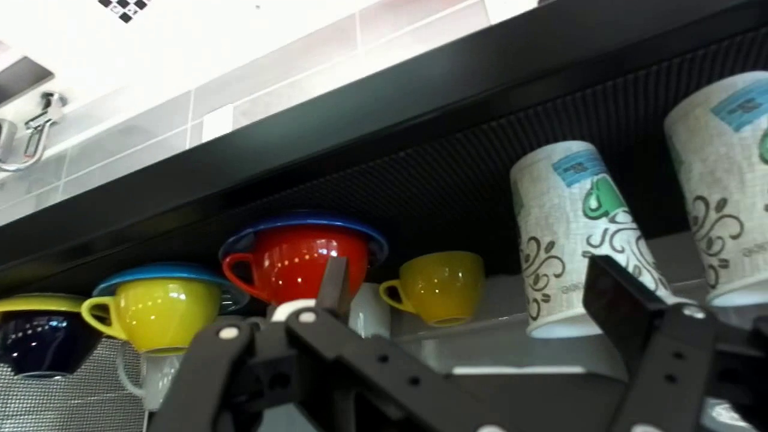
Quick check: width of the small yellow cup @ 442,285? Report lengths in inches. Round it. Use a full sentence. Side to side, the width of the small yellow cup @ 442,285 is about 3 inches.
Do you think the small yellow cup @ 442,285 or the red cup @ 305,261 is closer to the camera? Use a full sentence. Comparing how far the small yellow cup @ 442,285 and the red cup @ 305,261 are from the camera, the nearer is the red cup.
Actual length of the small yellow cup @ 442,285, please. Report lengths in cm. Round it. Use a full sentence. The longest visible dimension of the small yellow cup @ 442,285 is 11 centimetres.
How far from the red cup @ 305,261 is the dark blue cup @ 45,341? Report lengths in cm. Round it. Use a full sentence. The direct distance between the dark blue cup @ 45,341 and the red cup @ 305,261 works out to 31 centimetres.
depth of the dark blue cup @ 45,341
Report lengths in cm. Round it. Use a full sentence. The dark blue cup @ 45,341 lies at roughly 43 centimetres from the camera.
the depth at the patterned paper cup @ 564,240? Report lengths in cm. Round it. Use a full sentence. Measured from the camera, the patterned paper cup @ 564,240 is 25 centimetres away.
